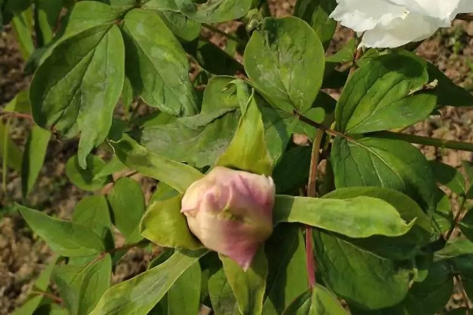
**Any idea how wide the pink flower bud at (231, 212) is?**
roughly 3.7 cm

**What gripper opening do I need for the reddish stem at (312, 193)?**
I'd put it at 0.3 cm.

**So how far away from us is the pink flower bud at (231, 212) in this picture?**
I'd estimate 41.4 cm.

**please estimate depth for the reddish stem at (312, 193)**
It's about 47.4 cm away.

